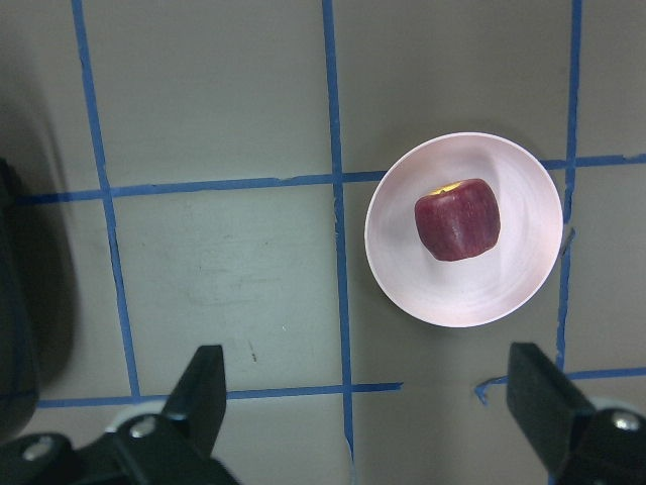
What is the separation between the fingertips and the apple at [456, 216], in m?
0.276
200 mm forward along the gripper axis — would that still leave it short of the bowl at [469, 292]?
yes
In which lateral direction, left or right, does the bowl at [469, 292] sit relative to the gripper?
right
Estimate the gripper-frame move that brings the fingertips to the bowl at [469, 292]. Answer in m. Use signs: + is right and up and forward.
[0.129, -0.087, 0.338]
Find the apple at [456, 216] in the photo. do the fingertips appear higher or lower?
lower
